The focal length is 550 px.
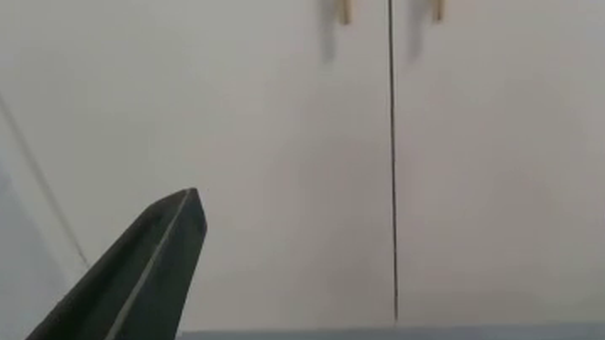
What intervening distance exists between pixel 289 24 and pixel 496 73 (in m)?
0.20

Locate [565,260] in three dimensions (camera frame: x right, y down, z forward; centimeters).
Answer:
(33.0, 11.2, 65.0)

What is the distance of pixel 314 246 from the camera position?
67.4 centimetres

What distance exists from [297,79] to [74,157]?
0.865ft

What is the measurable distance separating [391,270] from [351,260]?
0.179 ft

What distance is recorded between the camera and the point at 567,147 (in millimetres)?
560

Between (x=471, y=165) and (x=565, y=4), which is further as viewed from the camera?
(x=471, y=165)

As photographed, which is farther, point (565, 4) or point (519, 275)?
point (519, 275)

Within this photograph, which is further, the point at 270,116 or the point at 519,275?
the point at 519,275

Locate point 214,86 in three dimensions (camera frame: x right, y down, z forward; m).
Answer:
(-0.084, -0.080, 0.561)

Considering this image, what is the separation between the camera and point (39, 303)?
0.69 metres

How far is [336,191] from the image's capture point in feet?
2.04

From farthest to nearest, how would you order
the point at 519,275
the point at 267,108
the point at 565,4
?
1. the point at 519,275
2. the point at 267,108
3. the point at 565,4

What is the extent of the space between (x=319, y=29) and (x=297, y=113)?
0.297 feet

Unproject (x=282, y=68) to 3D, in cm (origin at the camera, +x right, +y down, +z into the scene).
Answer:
(-1.8, -9.6, 54.1)

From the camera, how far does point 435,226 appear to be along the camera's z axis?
640 millimetres

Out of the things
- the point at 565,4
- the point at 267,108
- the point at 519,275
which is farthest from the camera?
the point at 519,275

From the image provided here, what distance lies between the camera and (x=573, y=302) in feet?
2.27

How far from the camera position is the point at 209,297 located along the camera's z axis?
29.18 inches

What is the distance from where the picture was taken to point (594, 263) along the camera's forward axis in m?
0.65

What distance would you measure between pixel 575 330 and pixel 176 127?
2.167ft

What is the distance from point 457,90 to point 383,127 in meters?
0.08

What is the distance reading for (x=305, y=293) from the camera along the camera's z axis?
72.4cm
